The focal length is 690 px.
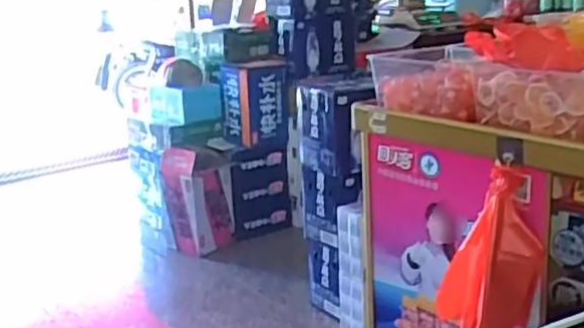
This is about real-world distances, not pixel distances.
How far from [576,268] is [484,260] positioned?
80.7cm

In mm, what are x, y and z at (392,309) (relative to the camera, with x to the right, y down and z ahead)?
(289, 416, 1968)

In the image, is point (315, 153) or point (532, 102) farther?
point (315, 153)

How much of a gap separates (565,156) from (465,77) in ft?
1.298

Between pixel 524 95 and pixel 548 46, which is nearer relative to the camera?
pixel 524 95

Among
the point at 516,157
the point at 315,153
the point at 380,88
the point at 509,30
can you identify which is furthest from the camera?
the point at 315,153

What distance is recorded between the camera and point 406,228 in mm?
1842

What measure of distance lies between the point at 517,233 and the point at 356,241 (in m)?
0.649

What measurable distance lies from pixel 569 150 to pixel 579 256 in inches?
39.76

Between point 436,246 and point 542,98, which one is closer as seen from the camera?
point 542,98

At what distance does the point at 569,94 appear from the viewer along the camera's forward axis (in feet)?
4.826

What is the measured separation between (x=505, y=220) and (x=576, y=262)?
0.899 m

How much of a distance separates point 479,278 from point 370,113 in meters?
0.553

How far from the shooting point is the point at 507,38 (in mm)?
1647

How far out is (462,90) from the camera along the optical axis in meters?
1.681

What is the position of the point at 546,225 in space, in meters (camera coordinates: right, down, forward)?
(0.563, 0.135, 1.509)

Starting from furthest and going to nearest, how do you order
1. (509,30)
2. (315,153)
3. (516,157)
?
(315,153) → (509,30) → (516,157)

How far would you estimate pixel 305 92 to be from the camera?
6.908 feet

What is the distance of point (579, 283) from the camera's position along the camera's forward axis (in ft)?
6.903

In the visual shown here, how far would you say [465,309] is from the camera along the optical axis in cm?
153.1

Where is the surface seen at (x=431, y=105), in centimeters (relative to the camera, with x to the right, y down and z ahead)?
(35.5, -14.7, 173.2)

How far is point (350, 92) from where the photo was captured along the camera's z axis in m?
2.059

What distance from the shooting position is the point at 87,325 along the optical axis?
2350mm
